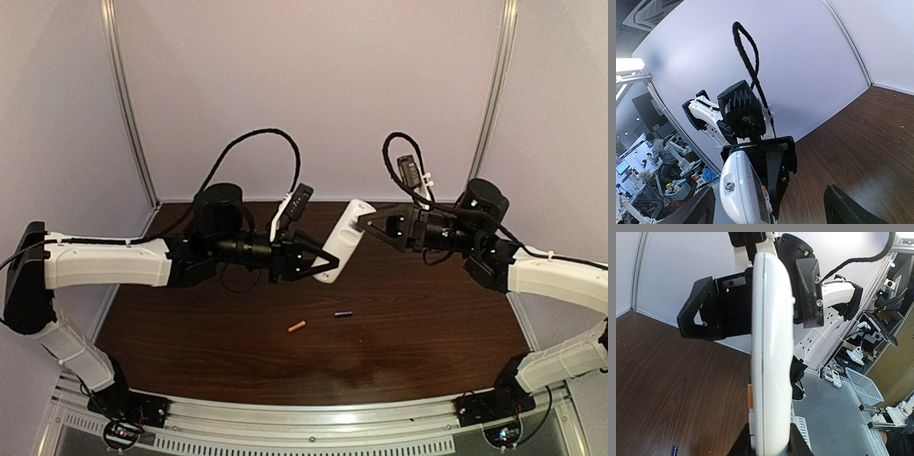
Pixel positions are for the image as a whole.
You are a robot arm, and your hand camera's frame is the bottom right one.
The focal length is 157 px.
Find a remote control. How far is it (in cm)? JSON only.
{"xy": [771, 348], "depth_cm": 5.8}
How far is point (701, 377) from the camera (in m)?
0.451
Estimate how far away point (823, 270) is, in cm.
55.0
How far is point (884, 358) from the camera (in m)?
2.334
